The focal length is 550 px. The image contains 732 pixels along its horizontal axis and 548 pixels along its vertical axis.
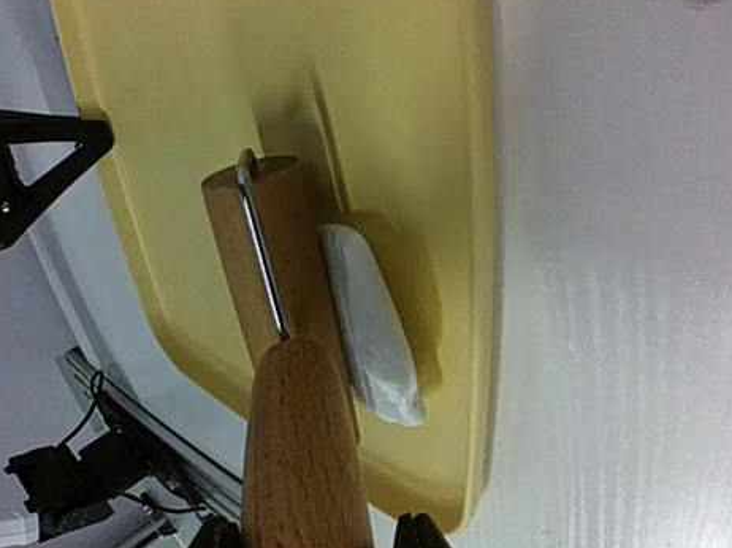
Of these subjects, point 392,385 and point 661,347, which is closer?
point 661,347

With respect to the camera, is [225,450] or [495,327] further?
[225,450]

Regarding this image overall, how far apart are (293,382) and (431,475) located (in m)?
0.102

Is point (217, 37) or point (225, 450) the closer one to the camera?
point (217, 37)

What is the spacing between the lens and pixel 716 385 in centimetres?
10.8

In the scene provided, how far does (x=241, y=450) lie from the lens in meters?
0.352

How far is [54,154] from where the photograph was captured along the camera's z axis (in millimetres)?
311

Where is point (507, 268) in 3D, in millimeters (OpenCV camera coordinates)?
(36, -1, 135)

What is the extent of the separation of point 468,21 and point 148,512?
2.809 ft

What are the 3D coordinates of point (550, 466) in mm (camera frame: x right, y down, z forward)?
(58, 60, 157)

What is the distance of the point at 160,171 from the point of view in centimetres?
23.5

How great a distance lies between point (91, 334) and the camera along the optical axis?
522 millimetres

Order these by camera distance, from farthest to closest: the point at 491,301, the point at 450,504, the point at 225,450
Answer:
the point at 225,450, the point at 450,504, the point at 491,301

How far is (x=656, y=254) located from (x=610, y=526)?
0.098m

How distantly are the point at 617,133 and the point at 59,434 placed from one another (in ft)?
2.477

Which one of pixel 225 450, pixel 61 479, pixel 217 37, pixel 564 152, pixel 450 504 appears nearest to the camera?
pixel 564 152

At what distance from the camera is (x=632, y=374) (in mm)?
123

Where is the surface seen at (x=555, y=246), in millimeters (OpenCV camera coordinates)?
(44, -6, 122)

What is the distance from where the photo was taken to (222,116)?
183 mm

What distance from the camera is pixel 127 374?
48.4 cm

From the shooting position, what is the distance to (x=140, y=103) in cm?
22.0

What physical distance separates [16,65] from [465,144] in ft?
1.182

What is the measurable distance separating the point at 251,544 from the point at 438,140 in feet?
0.319
